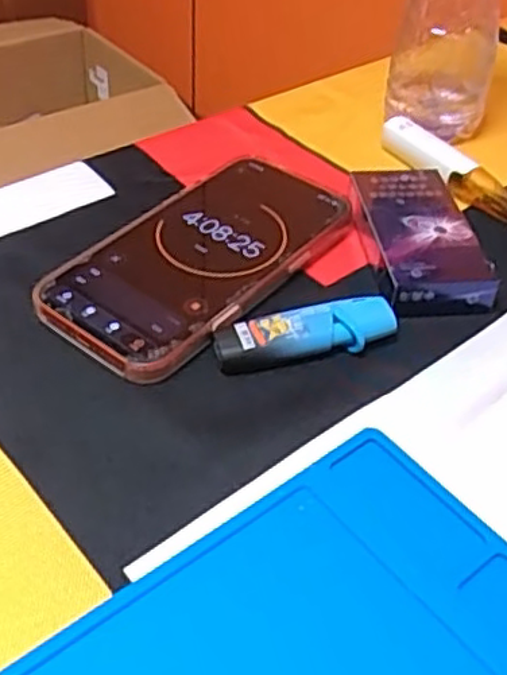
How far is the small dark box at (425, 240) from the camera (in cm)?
41.1
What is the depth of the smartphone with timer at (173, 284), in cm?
40.2
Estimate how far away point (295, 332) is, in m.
0.354
